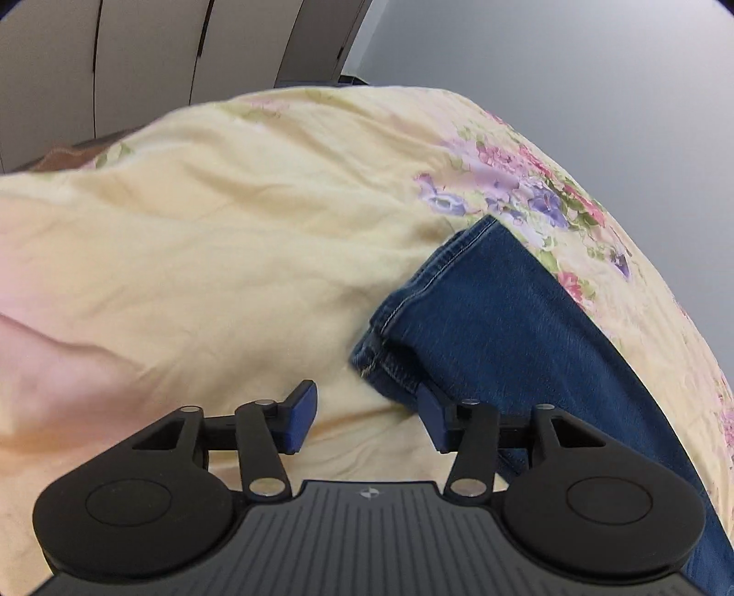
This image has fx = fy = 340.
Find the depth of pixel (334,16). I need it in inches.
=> 65.8 inches
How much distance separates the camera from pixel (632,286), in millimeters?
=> 457 millimeters
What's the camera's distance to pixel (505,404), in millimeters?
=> 200 millimeters
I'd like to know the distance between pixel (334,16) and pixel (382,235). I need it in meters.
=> 2.375 meters
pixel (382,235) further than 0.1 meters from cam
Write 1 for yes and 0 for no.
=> 1
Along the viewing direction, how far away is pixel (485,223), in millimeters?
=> 271 millimeters
